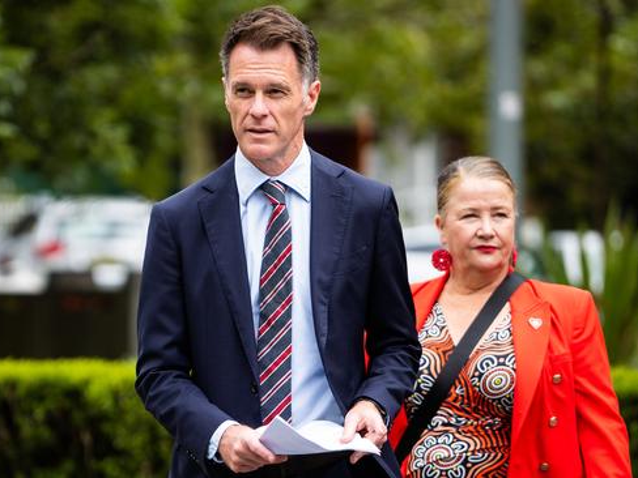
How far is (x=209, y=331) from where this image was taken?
3.56 metres

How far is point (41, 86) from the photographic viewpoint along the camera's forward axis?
12921 mm

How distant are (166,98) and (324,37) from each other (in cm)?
664

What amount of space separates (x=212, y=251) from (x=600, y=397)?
127 cm

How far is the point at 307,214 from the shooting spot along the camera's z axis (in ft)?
11.9

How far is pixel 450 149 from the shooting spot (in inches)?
1754

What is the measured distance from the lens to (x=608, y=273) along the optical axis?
9.08 metres

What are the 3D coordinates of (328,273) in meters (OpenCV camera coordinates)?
(0.02, 0.08, 3.57)

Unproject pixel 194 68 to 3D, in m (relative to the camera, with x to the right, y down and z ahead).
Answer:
(-1.66, -2.26, 19.91)

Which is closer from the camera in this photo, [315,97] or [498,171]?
[315,97]

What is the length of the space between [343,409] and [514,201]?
1133 mm

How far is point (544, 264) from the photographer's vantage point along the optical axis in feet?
31.7

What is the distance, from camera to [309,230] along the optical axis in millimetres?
3621

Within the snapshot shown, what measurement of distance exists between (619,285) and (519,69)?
200 centimetres

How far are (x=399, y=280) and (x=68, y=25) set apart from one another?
1047cm

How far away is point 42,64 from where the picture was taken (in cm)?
1339

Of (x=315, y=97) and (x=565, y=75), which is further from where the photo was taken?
(x=565, y=75)

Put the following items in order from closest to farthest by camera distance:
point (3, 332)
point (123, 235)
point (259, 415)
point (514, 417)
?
point (259, 415) < point (514, 417) < point (3, 332) < point (123, 235)

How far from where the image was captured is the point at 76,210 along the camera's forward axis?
69.8 feet

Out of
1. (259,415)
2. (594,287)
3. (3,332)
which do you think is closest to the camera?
(259,415)

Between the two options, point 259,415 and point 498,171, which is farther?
point 498,171

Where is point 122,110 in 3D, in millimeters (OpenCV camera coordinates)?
(-2063, -1350, 15744)

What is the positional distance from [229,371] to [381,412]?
0.37 metres
